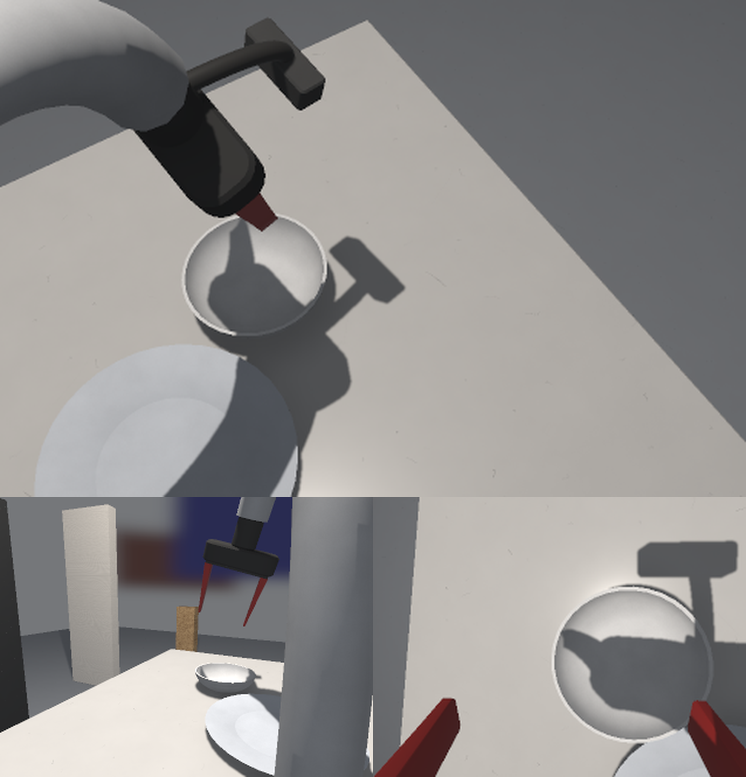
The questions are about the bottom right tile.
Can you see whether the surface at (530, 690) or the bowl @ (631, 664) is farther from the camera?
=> The surface at (530, 690)
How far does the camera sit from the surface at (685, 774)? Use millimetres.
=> Approximately 248 mm
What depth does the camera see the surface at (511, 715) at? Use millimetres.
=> Approximately 302 mm
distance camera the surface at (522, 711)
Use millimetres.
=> Approximately 298 mm
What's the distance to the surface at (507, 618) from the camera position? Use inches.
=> Approximately 11.3 in
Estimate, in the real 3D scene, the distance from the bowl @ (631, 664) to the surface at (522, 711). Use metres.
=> Approximately 0.131 m
